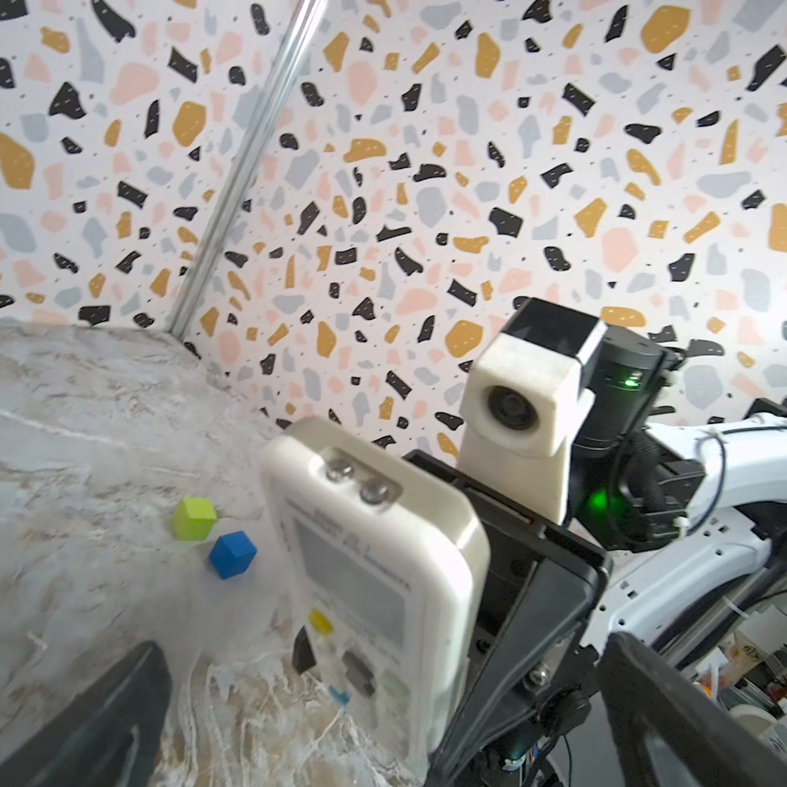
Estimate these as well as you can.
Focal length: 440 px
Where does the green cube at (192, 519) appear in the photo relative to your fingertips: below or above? above
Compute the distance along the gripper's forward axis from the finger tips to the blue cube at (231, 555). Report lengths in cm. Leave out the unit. 27.4
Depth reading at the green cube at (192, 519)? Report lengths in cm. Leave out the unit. 44.8
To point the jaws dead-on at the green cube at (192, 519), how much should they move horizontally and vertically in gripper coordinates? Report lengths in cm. left by 18.8, down by 20.3
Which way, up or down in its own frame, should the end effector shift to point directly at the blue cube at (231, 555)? down
